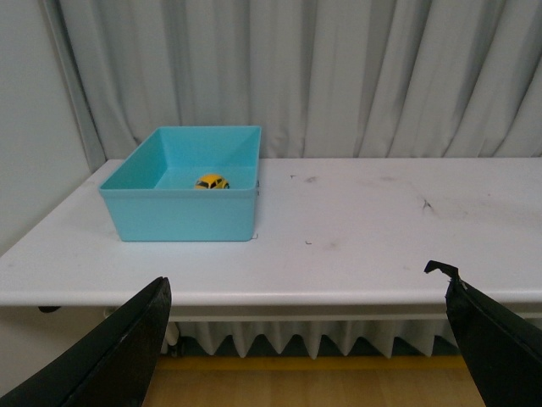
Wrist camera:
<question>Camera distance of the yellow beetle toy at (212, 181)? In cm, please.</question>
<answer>67.9 cm</answer>
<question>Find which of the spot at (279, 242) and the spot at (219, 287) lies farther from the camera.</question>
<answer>The spot at (279, 242)</answer>
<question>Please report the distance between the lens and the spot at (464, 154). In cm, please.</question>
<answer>78.8 cm</answer>
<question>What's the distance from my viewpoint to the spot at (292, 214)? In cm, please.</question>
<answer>63.4 cm</answer>
